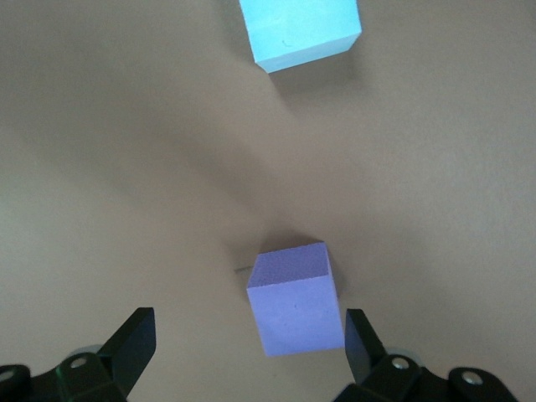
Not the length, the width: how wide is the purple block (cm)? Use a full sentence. The real width of the purple block is roughly 5.9 centimeters.
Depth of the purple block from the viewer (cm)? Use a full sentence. The purple block appears at a camera distance of 22.2 centimeters.
